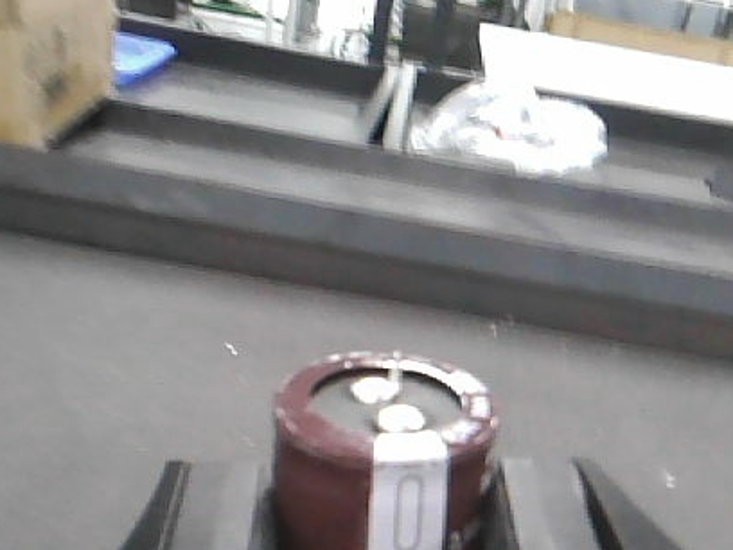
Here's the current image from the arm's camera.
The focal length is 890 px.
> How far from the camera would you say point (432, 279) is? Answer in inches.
28.3 in.
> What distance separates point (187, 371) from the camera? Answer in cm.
59.8 cm.
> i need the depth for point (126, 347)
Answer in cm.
61.4 cm.
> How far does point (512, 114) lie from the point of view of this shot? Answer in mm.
1424 mm.
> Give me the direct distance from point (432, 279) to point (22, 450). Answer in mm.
340 mm.
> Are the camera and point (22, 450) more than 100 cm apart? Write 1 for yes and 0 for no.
0
